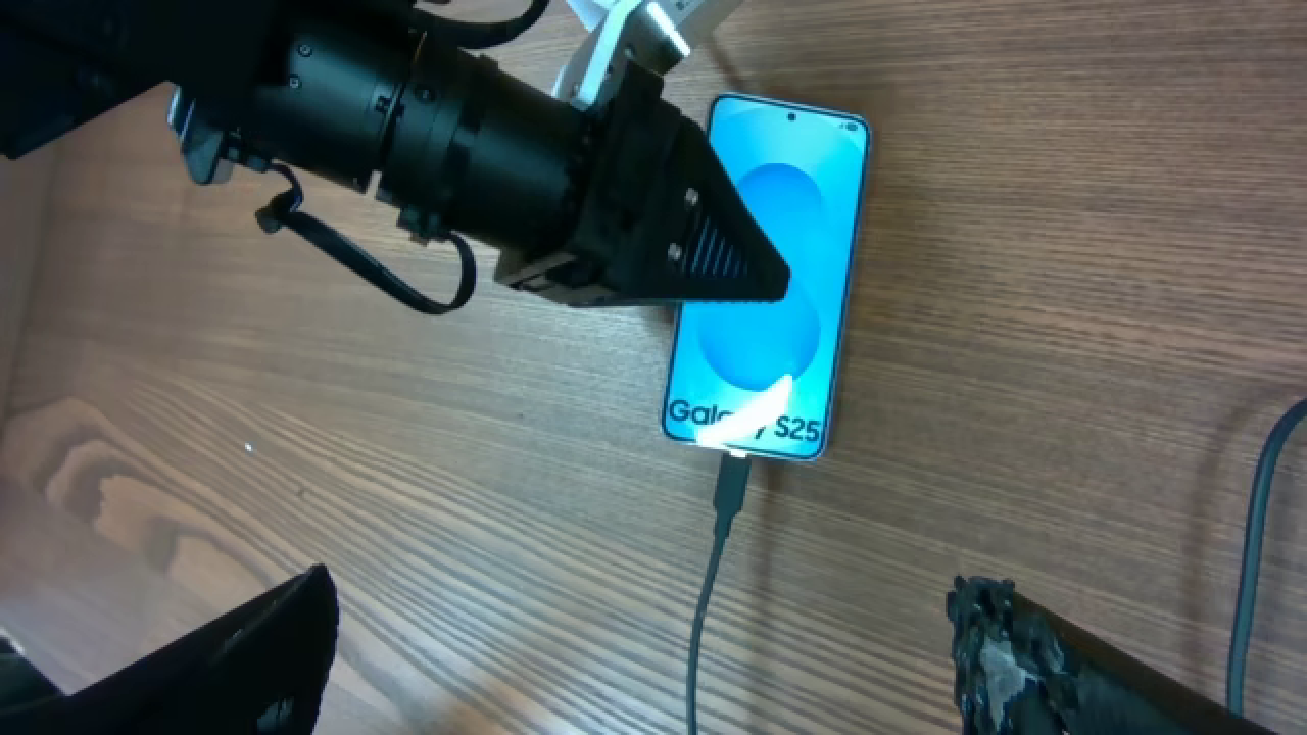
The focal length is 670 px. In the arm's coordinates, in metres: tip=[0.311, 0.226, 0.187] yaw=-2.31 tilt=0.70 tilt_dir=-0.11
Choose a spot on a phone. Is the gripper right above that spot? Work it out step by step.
Phone: pixel (756, 354)
Spot straight below the gripper: (864, 502)
Offset right in the image ≈ -0.041 m
Offset up in the image ≈ 0.063 m
Image right, in the arm's axes = (cos(yaw), sin(yaw)) = (cos(-2.31), sin(-2.31)) = (-0.674, -0.739)
Image up, in the arm's axes = (-sin(yaw), cos(yaw)) = (0.739, -0.674)
Move = offset right × image right + offset up × image up = -0.041 × (-0.674, -0.739) + 0.063 × (0.739, -0.674) = (0.074, -0.012) m
Goal = tip + move = (0.311, 0.226) + (0.074, -0.012) = (0.385, 0.214) m
Length of the move = √(0.074² + (-0.012)²) = 0.075 m
Lined up (within 0.02 m)? 0.075 ≥ 0.02, so no
